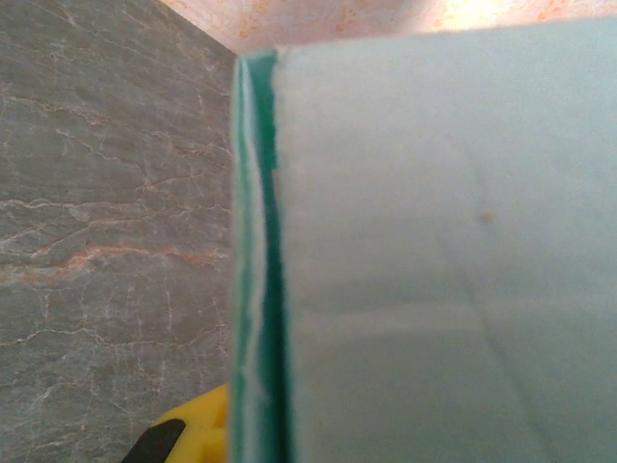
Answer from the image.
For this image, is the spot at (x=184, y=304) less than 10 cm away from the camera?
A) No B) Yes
A

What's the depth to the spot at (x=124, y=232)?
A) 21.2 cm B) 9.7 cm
A

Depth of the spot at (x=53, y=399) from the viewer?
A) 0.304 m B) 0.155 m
B

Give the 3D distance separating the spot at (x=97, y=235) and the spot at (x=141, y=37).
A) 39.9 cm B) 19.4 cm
B

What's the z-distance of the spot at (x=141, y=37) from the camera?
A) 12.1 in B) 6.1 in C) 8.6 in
A

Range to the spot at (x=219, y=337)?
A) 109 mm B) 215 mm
B

